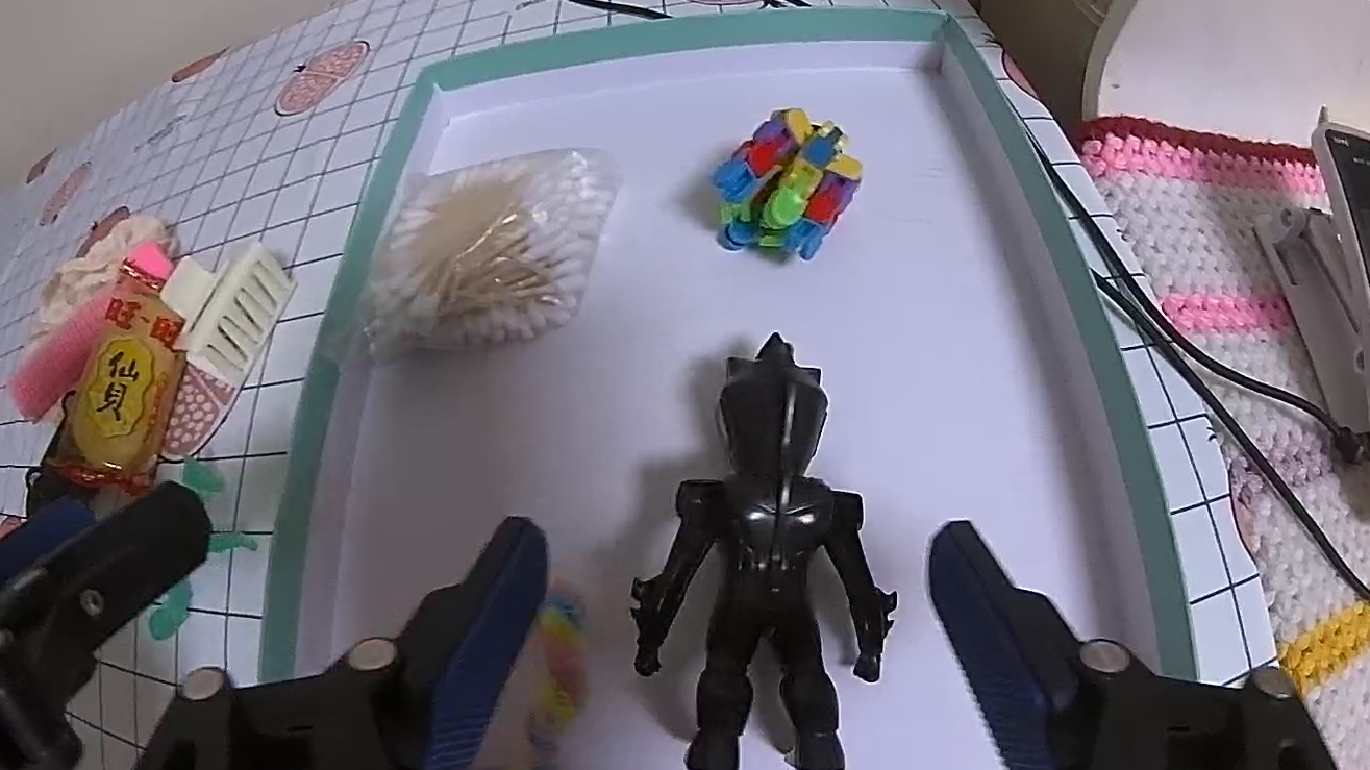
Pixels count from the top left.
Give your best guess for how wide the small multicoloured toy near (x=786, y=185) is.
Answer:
roughly 36 mm
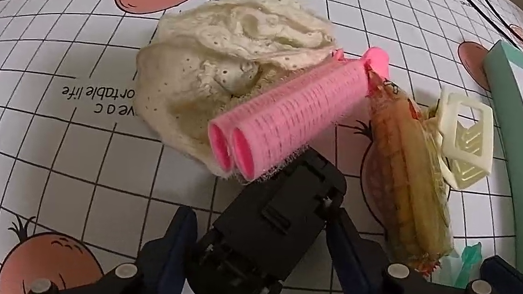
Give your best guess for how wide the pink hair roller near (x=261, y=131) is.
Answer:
roughly 23 mm
